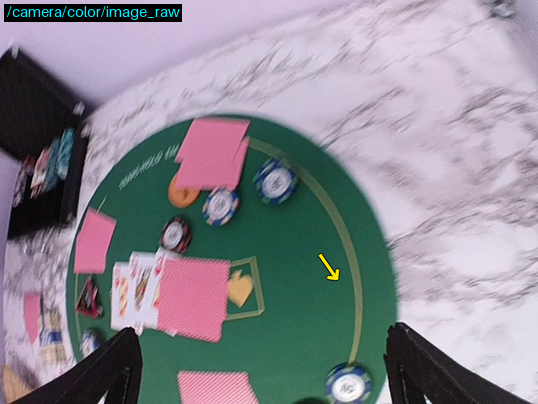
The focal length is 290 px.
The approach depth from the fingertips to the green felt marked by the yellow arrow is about 13.5cm.
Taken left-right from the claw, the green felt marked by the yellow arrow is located 6.8cm right.
